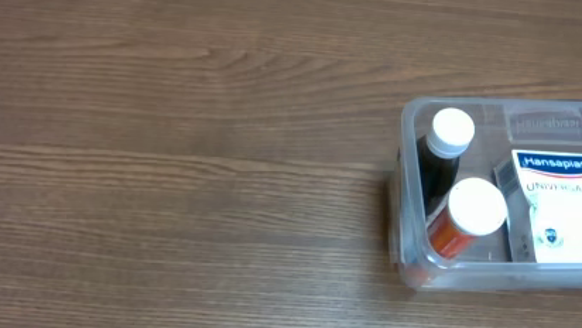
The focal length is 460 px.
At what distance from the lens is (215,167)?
416 mm

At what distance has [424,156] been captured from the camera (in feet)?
1.06

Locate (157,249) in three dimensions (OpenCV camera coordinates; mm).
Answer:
(-107, 70, 379)

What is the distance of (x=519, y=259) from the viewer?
0.36 meters

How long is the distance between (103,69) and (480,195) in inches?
14.51

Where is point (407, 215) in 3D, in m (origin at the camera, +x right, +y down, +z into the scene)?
(0.081, 0.036, 0.310)

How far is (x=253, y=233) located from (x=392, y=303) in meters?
0.13

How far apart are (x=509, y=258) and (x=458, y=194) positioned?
169mm

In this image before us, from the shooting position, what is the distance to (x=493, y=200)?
0.828 ft

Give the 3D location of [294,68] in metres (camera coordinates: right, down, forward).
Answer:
(0.005, -0.094, 0.470)

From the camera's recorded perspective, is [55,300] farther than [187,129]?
No

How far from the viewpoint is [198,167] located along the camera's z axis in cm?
41.5

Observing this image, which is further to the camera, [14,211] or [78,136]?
[78,136]

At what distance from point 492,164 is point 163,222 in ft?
0.98

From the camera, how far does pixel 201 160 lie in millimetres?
418

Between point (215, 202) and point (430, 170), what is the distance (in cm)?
18.2

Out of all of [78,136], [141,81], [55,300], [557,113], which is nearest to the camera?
[557,113]

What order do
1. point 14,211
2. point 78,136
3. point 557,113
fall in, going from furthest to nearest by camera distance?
point 78,136
point 14,211
point 557,113

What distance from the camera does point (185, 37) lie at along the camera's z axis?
1.588 feet

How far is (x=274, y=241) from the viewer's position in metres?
0.38

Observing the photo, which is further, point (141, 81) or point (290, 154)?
point (141, 81)

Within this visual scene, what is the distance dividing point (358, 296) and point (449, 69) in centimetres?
26.1

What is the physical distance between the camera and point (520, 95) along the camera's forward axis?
18.27 inches
